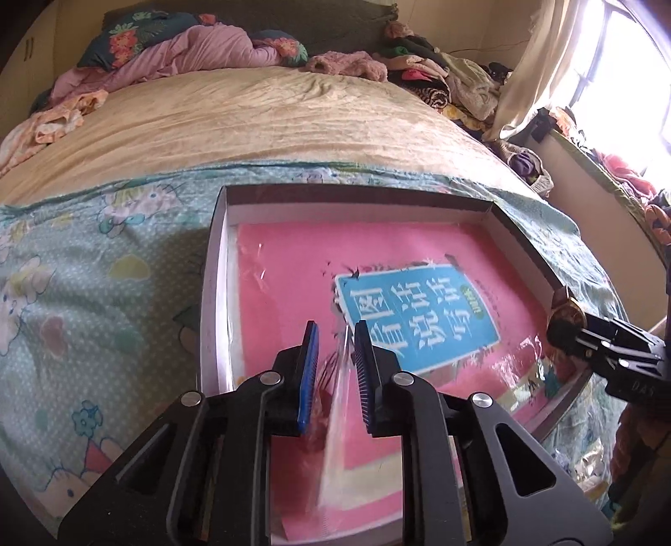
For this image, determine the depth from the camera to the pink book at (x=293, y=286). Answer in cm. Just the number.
17.2

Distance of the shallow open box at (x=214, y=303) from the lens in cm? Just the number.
12.2

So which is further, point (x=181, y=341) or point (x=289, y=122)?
point (x=289, y=122)

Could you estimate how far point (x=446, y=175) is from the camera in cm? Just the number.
37.6

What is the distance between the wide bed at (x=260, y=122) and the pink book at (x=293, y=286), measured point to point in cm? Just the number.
33.5

